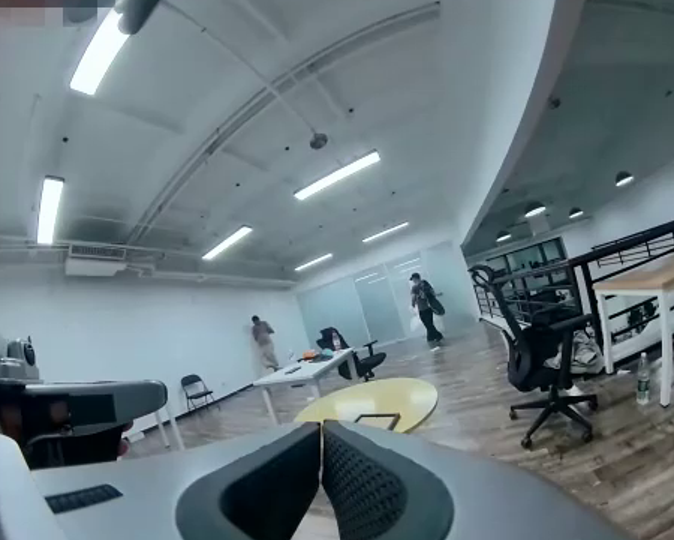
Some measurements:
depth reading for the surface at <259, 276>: 6.12 m
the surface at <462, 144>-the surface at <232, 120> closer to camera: the surface at <232, 120>
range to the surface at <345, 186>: 4.72 m
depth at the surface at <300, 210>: 5.13 m
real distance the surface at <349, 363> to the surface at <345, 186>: 3.71 m
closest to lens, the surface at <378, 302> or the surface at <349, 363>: the surface at <349, 363>
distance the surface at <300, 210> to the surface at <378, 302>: 2.98 m
